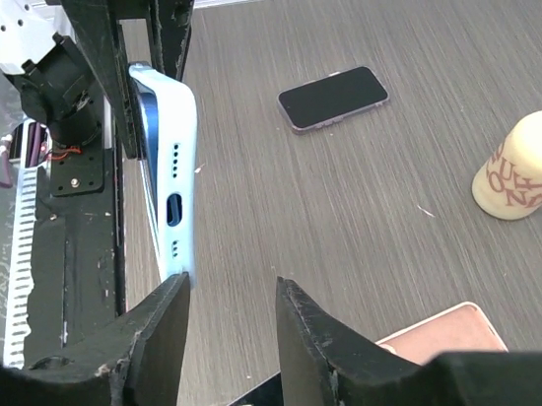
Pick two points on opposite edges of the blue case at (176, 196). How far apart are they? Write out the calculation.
Physical size: about 6.7 cm
Edge pixels: (160, 74), (186, 271)
Size in the image = sqrt((186 - 160)^2 + (271 - 74)^2) = 199 px
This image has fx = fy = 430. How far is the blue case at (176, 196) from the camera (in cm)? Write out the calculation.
Distance from the camera = focal length * physical size / size in the image = 430 * 6.7 / 199 = 14.5 cm
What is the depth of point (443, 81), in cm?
61.2
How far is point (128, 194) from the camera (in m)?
0.56
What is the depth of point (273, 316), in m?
0.48
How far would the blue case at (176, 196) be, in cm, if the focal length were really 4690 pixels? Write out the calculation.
Distance from the camera = focal length * physical size / size in the image = 4690 * 6.7 / 199 = 157.9 cm
